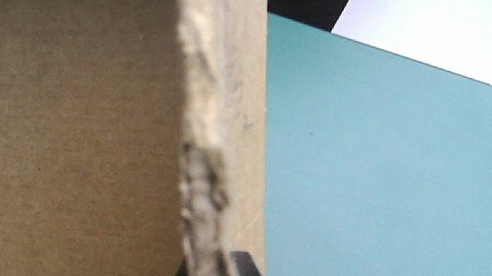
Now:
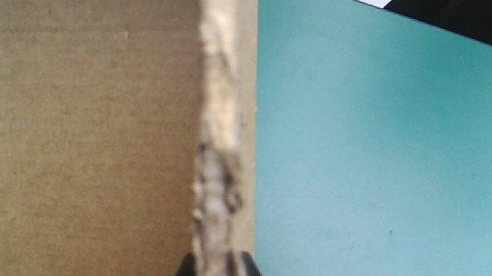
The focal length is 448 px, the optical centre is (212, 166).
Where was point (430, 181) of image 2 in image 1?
[276, 131]
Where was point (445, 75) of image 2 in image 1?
[289, 51]
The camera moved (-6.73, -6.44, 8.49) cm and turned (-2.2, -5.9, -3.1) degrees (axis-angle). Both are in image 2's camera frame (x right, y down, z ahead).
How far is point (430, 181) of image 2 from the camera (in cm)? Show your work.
In image 1: (276, 131)
Lens distortion: small
Corrected for the turn = (276, 131) rotated by (2.2, 5.9, 3.1) degrees = (327, 118)
Parallax in x = 327 - 430 = -103 px
Pixels from centre = 327 - 212 = 115 px
Depth = (focal length * move right - pixels from centre * move ahead) / parallax = (448 * (-6.73) - 115 * 8.49) / (-103) = (-3015.04 - 976.35) / (-103) = -3991.39 / (-103) = 38.8 cm
